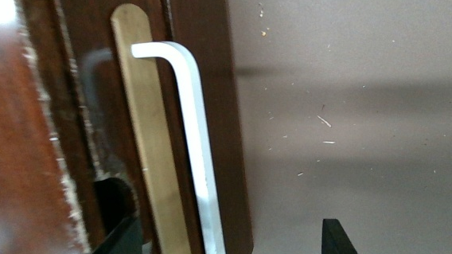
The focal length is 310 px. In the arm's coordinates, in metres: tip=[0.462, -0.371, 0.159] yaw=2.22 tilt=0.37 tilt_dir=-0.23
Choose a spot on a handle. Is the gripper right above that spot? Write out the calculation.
Handle: at (197, 158)
Going straight down, the gripper lands at: (287, 124)
Gap right in the picture ≈ -0.023 m
Gap up in the picture ≈ 0.033 m (measured in the arm's xy plane; from this camera angle, the point appears below the landing spot)
Picture right, in the arm's axes = (cos(yaw), sin(yaw)) = (cos(2.22), sin(2.22)) = (-0.605, 0.797)
Picture up, in the arm's axes = (-sin(yaw), cos(yaw)) = (-0.797, -0.605)
Move = gap right × picture right + gap up × picture up = -0.023 × (-0.605, 0.797) + 0.033 × (-0.797, -0.605) = (-0.012, -0.038) m
Goal = tip + move = (0.462, -0.371) + (-0.012, -0.038) = (0.450, -0.409) m
Distance to move = √((-0.012)² + (-0.038)²) = 0.040 m
Lined up (within 0.02 m)? 0.040 ≥ 0.02, so no
